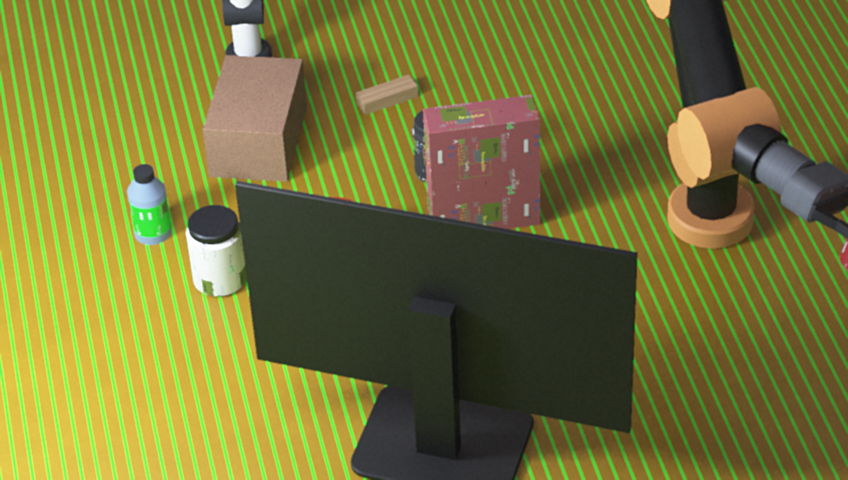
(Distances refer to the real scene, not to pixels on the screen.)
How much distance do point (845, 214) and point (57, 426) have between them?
1191 mm

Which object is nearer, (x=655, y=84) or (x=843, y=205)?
(x=843, y=205)

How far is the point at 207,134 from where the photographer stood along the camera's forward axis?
11.254ft

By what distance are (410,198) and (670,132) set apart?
0.42 m

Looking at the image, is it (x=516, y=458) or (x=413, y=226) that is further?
(x=516, y=458)

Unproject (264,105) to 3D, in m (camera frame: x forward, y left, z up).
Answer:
(3.460, 0.242, 0.204)

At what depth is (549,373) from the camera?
9.551 feet

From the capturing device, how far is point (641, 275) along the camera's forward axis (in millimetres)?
3299

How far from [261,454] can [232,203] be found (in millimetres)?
510

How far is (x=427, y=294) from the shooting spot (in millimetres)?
2879

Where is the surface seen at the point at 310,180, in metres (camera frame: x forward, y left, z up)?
(3.477, 0.173, 0.091)

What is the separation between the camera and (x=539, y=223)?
3383 mm

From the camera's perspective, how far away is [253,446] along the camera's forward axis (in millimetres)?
3087

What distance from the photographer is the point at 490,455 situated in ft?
9.99

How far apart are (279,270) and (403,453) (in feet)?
1.04

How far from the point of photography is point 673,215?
3.34 meters

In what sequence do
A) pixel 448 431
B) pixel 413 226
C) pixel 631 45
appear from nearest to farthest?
1. pixel 413 226
2. pixel 448 431
3. pixel 631 45

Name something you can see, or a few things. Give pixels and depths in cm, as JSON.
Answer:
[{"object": "box", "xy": [255, 118], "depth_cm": 343.8}]
